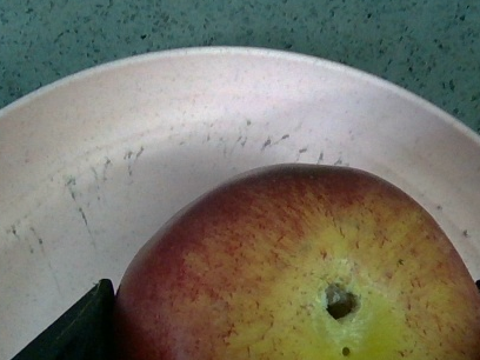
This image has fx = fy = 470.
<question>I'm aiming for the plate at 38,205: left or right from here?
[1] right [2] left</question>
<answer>[2] left</answer>
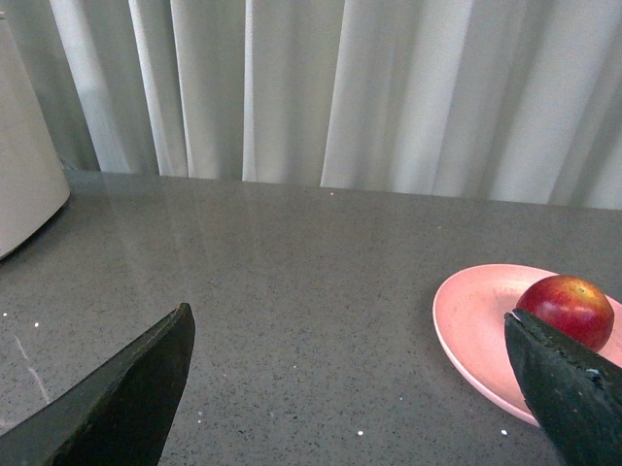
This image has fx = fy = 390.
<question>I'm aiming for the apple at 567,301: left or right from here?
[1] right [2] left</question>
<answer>[1] right</answer>
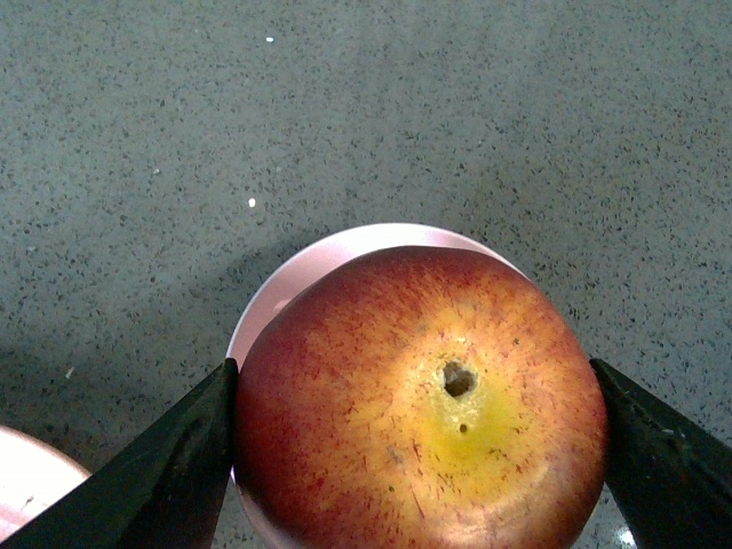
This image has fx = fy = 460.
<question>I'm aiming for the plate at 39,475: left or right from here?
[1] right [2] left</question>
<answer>[2] left</answer>
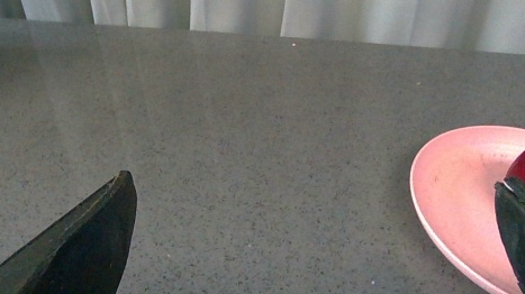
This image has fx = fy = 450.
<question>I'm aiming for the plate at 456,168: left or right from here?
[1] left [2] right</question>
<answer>[2] right</answer>
